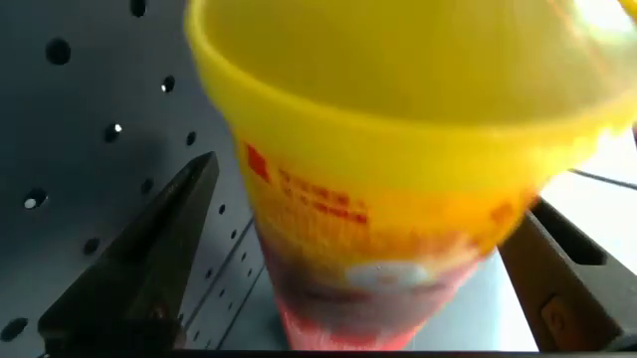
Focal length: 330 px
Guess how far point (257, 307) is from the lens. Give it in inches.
8.6 in
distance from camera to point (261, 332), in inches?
8.2 in
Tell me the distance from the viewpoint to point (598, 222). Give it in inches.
10.4 in
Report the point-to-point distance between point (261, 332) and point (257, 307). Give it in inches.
0.6 in
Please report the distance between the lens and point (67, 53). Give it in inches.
2.9 in
